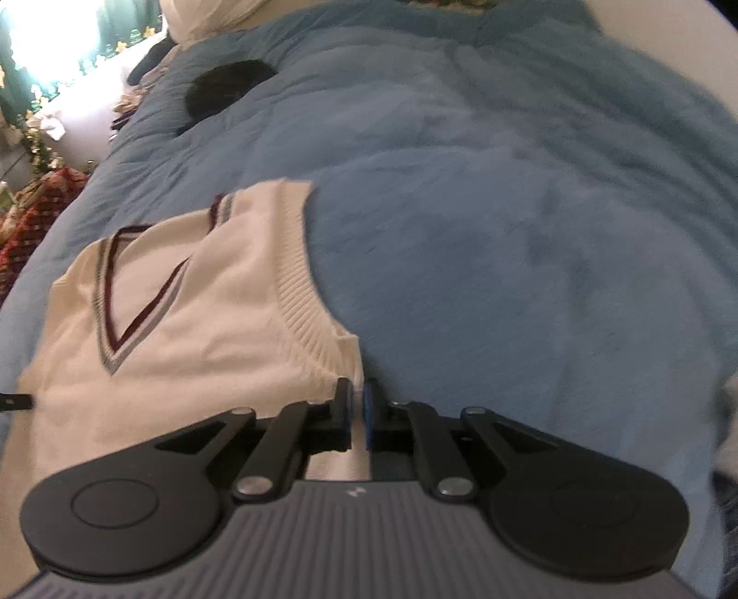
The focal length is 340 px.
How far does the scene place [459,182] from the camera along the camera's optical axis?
0.235 metres

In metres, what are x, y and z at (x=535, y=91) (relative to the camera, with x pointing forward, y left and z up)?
(0.523, -0.365, 0.440)

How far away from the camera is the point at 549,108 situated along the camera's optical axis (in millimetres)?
481

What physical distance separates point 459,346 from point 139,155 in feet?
2.661

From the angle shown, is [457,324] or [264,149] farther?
[264,149]

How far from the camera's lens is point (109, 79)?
1.173 meters

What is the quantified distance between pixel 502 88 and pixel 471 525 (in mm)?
728

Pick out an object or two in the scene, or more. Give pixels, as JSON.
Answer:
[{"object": "pillow", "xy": [207, 17]}, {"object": "bright window", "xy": [51, 33]}]

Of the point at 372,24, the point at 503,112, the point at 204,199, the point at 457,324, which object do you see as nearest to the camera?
the point at 457,324

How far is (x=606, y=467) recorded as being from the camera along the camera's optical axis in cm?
5.4

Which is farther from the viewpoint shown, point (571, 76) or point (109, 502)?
point (571, 76)

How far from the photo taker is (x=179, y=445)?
73 mm

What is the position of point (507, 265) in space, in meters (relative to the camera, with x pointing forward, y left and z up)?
(0.184, -0.087, 0.025)

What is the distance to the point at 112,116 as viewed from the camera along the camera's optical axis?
140.0cm

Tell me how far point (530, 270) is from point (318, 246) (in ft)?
0.451

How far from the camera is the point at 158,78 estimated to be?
43.56 inches

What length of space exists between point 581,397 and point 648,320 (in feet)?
0.299

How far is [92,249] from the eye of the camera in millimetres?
317
